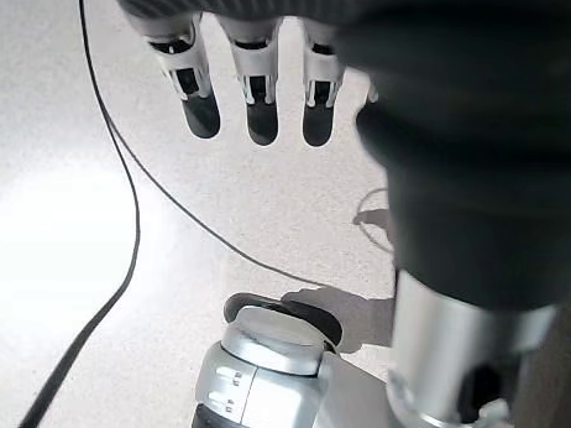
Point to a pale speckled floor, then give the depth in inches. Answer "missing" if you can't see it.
column 43, row 236, 23.8 in

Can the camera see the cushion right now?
nope

